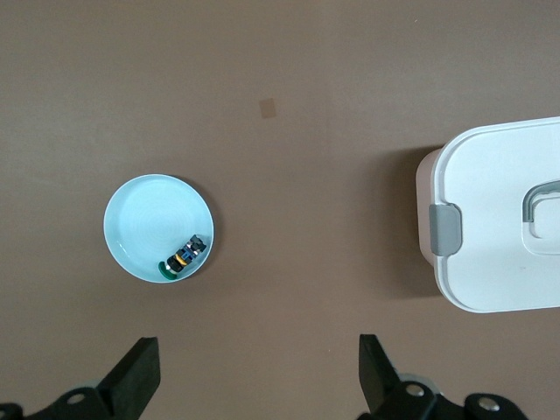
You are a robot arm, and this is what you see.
The range from the camera to pixel (533,45) is 0.522 metres.
Pixel (456,175) sits 0.407 metres from the camera.
Judging by eye, pixel (459,334) is 0.595 metres from the camera.
The estimated depth of pixel (137,334) from the camera is 0.610 metres.
The distance from pixel (533,45) to pixel (82,98) is 0.720 metres.
Looking at pixel (31,45) and pixel (508,235), the camera sits closer to pixel (508,235).
The distance between the camera and pixel (82,98) comes out to 0.550 metres.
